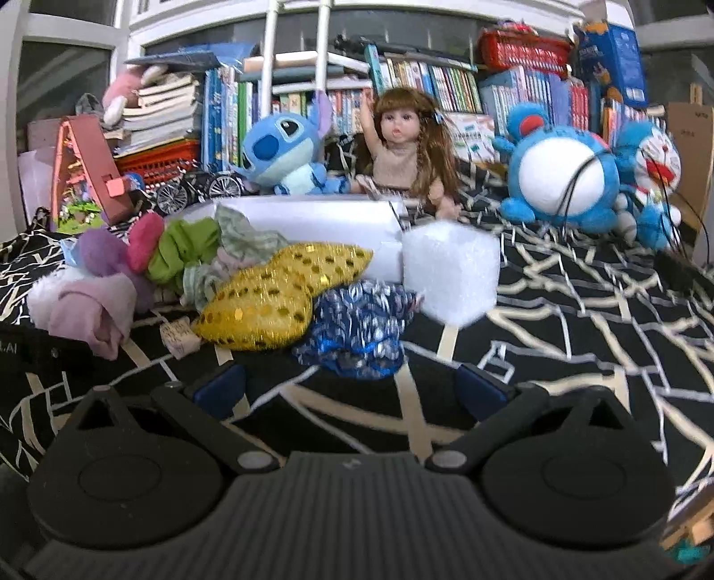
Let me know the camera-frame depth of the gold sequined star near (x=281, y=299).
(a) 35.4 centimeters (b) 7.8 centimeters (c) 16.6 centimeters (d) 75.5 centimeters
(c) 16.6 centimeters
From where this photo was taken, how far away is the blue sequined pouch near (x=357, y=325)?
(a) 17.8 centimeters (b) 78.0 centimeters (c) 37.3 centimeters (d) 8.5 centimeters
(a) 17.8 centimeters
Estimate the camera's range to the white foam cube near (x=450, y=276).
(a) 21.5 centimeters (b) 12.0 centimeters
(a) 21.5 centimeters
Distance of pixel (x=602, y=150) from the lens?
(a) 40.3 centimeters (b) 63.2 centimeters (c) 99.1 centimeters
(a) 40.3 centimeters
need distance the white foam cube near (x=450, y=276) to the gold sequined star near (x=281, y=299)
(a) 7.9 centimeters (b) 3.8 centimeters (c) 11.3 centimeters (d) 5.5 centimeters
(c) 11.3 centimeters
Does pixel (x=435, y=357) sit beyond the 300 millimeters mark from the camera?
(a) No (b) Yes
(a) No
